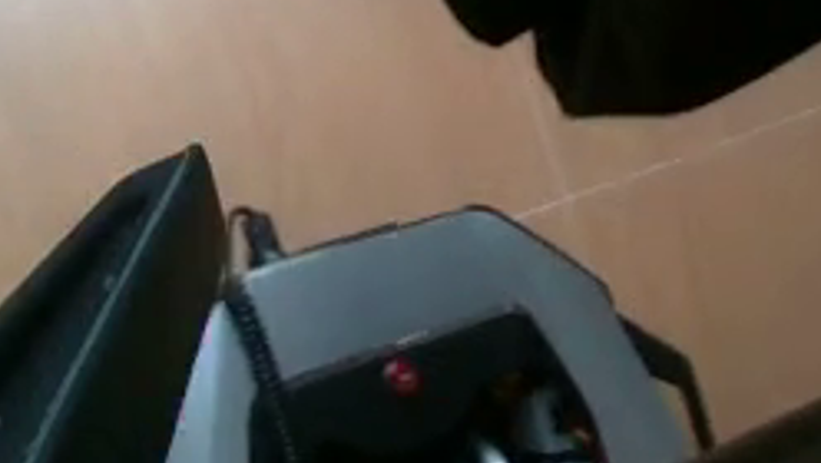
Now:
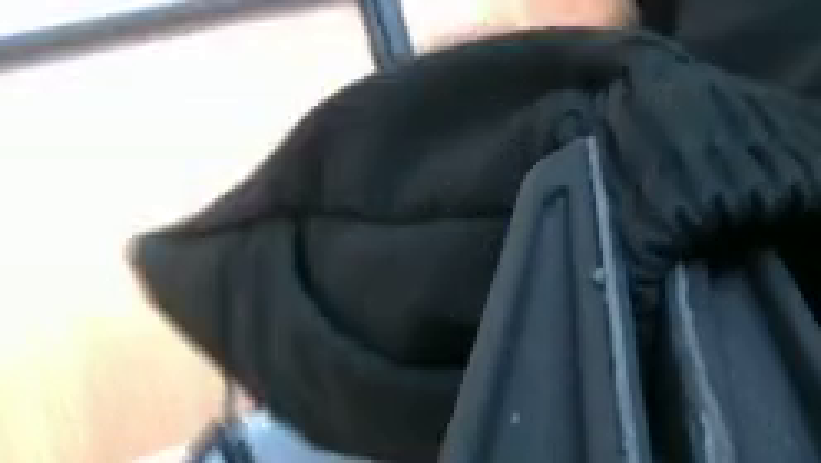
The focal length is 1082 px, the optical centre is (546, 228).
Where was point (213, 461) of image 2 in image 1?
[219, 314]
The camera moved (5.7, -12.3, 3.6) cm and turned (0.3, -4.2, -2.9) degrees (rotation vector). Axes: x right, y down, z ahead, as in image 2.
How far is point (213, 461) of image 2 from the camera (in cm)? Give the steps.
Match in image 1: (219, 314)
Lens distortion: small
Without the rotation = (219, 314) rotated by (-0.3, 4.2, 2.9) degrees = (300, 304)
Shift in y = 304 - 461 = -157 px
Pixels from centre = 304 - 228 = 76 px
Depth = (focal length × move down - pixels from centre × move ahead) / shift = (1082 × (-12.3) - 76 × 3.6) / (-157) = (-13308.6 - 273.6) / (-157) = -13582.2 / (-157) = 86.5 cm
